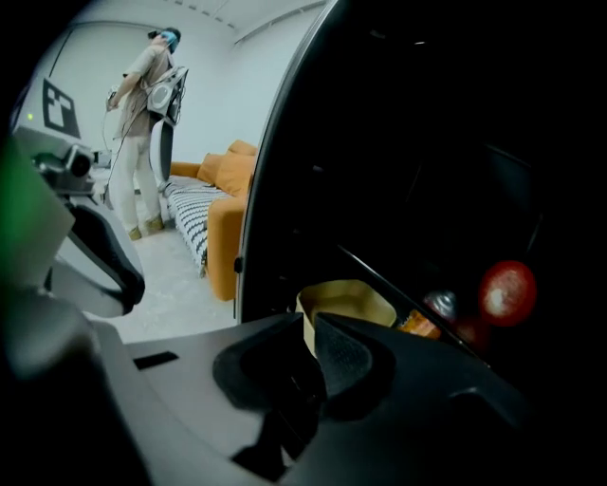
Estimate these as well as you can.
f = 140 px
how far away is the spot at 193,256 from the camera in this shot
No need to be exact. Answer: Approximately 48 centimeters
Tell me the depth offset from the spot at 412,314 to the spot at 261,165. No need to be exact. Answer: Approximately -7 centimeters
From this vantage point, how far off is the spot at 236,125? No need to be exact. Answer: Approximately 117 centimeters
